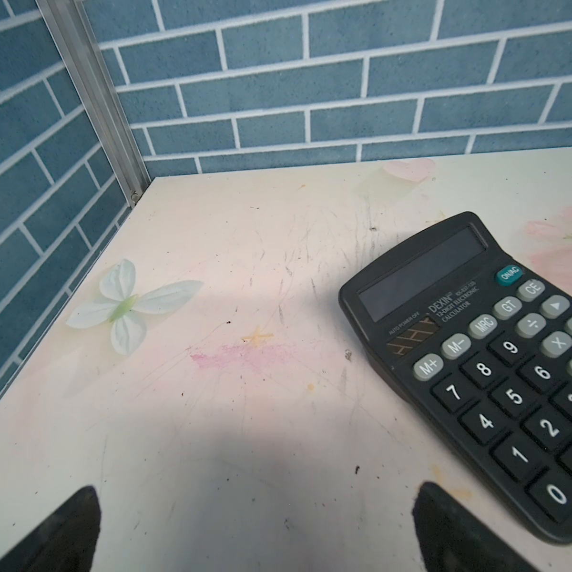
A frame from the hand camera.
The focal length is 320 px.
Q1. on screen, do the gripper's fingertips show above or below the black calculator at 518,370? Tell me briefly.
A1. The gripper's fingertips appear below the black calculator at 518,370 in the picture.

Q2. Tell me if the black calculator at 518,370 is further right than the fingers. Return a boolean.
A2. True

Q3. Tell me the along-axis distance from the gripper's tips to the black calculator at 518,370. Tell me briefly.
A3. About 7.2 cm.

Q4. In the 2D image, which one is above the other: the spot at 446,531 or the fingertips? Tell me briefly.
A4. The fingertips appear above the spot at 446,531 in the 2D image.

